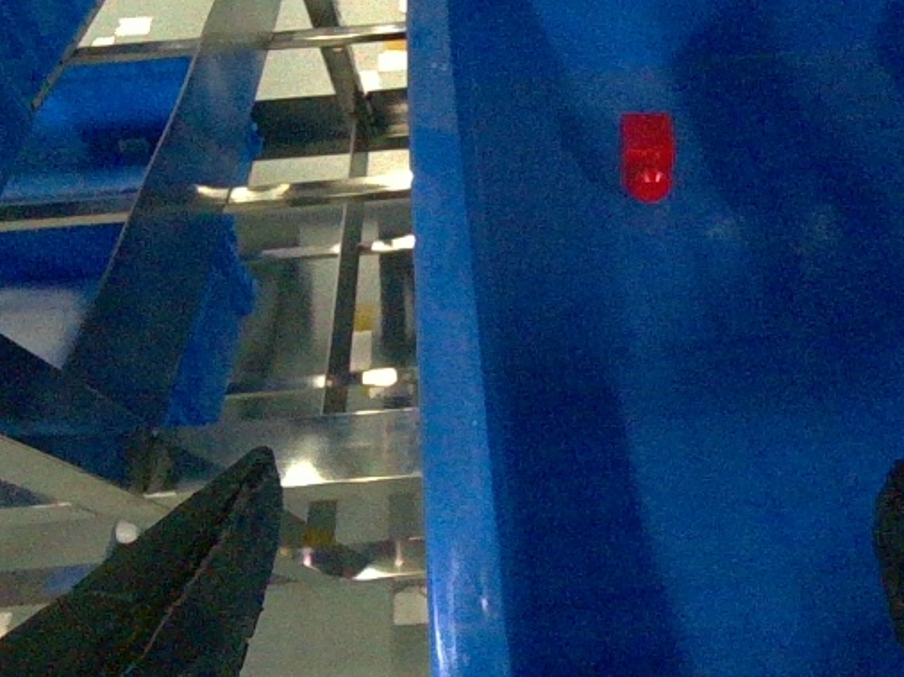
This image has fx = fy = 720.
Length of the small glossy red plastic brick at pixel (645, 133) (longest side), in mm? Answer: roughly 59 mm
